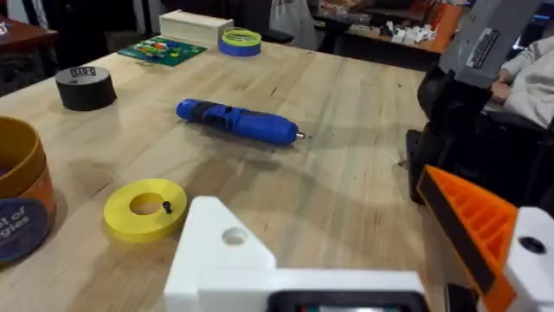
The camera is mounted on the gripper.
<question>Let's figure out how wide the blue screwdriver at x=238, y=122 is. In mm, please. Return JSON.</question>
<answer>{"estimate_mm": 44}</answer>
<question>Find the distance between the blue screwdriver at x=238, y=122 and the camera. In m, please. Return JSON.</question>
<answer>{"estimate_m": 0.496}</answer>
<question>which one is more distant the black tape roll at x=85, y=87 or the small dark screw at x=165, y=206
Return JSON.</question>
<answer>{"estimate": "black tape roll"}</answer>
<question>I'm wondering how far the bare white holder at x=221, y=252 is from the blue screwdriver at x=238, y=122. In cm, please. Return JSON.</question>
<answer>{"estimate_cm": 38.5}</answer>
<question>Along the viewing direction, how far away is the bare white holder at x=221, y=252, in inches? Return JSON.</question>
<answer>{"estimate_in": 4.9}</answer>
